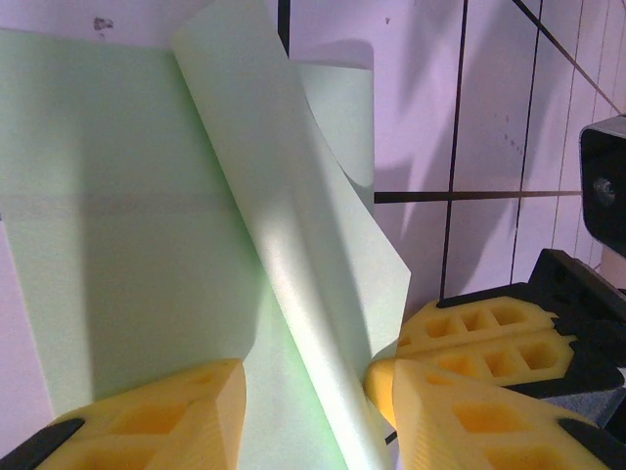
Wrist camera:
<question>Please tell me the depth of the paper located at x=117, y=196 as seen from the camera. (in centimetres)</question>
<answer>From where the picture was taken, the paper located at x=117, y=196 is about 7.2 cm away.</answer>
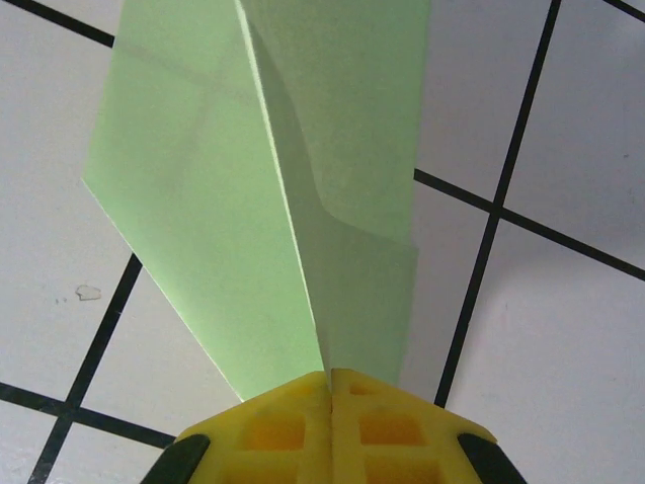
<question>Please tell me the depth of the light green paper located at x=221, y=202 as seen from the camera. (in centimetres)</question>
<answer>From where the picture was taken, the light green paper located at x=221, y=202 is about 11.8 cm away.</answer>
